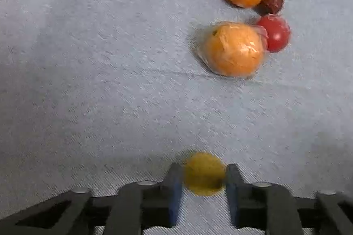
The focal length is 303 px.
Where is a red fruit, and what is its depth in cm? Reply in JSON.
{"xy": [276, 31], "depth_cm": 22.2}
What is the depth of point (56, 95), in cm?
18.7
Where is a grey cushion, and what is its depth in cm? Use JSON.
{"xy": [52, 29], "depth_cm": 20.3}
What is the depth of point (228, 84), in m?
0.222
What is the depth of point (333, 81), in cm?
24.9
